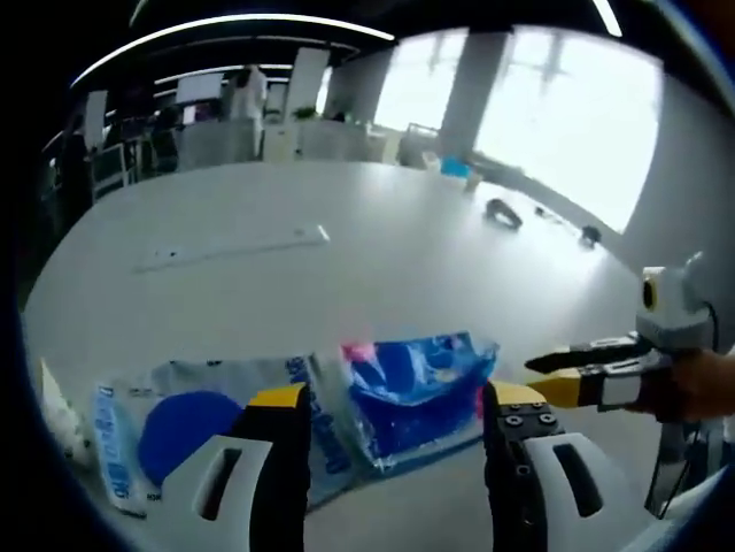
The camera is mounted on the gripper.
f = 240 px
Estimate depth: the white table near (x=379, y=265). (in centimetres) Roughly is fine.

The depth is 32 cm.

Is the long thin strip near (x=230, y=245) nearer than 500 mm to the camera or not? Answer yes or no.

Yes

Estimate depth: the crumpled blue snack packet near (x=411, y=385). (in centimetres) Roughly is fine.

Roughly 17 cm from the viewpoint.

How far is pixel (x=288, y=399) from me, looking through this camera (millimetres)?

Looks like 87 mm.

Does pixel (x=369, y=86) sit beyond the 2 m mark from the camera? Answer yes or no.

Yes

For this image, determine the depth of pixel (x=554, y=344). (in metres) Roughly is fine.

It's 0.27 m away.

